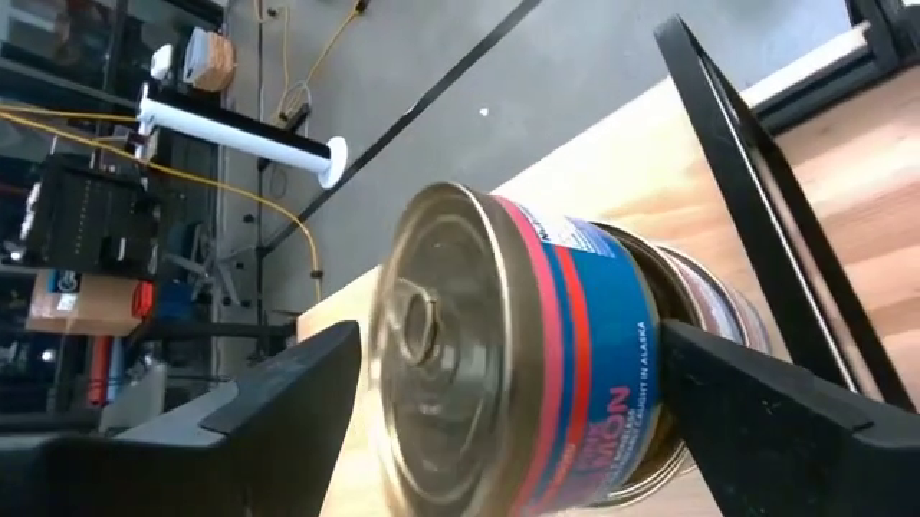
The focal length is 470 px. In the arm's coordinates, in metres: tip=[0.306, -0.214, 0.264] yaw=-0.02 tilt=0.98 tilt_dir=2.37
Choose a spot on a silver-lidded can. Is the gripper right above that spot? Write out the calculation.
Silver-lidded can: at (512, 346)
Spot straight below the gripper: (513, 337)
Offset right in the image ~ 0.015 m
Offset up in the image ~ -0.004 m
Image right, in the arm's axes = (cos(yaw), sin(yaw)) = (cos(-0.02), sin(-0.02)) = (1.000, -0.020)
Image up, in the arm's axes = (-sin(yaw), cos(yaw)) = (0.020, 1.000)
Move = offset right * image right + offset up * image up = 0.015 * (1.000, -0.020) + (-0.004) * (0.020, 1.000) = (0.015, -0.004) m
Target = tip + move = (0.306, -0.214) + (0.015, -0.004) = (0.321, -0.218) m
Length of the move = sqrt(0.015**2 + (-0.004)**2) = 0.016 m
Lined up (within 0.02 m)? 0.016 < 0.02, so yes
